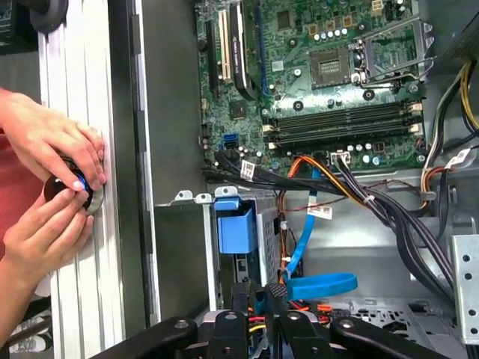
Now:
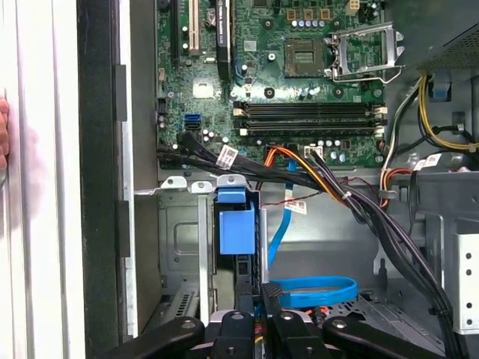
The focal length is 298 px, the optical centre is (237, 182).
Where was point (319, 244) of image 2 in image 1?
[366, 250]
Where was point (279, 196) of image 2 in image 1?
[303, 202]
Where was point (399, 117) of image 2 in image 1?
[442, 111]
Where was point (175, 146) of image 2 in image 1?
[216, 163]
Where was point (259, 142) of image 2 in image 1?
[289, 153]
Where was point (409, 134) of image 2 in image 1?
[460, 128]
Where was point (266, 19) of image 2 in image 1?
[290, 38]
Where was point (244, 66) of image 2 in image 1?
[271, 86]
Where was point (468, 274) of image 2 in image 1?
[468, 278]
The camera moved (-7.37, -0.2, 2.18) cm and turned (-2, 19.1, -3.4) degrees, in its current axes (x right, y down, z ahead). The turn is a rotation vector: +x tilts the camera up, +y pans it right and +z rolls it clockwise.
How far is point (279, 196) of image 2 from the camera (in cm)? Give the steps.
In image 1: (303, 202)
Lens distortion: small
With the camera's turn undone = (303, 202) rotated by (2, -19.1, 3.4) degrees = (202, 192)
Parallax in x = 202 - 279 = -77 px
Pixels from centre = 202 - 237 = -35 px
Depth = (focal length * move right - pixels from centre * move ahead) / parallax = (298 * (-7.37) - (-35) * 2.18) / (-77) = (-2196.26 - (-76.3)) / (-77) = -2119.96 / (-77) = 27.5 cm
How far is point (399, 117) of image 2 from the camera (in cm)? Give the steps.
In image 1: (442, 111)
Lens distortion: small
With the camera's turn undone = (442, 111) rotated by (2, -19.1, 3.4) degrees = (324, 119)
Parallax in x = 324 - 399 = -75 px
Pixels from centre = 324 - 237 = 87 px
Depth = (focal length * move right - pixels from centre * move ahead) / parallax = (298 * (-7.37) - 87 * 2.18) / (-75) = (-2196.26 - 189.66) / (-75) = -2385.92 / (-75) = 31.8 cm
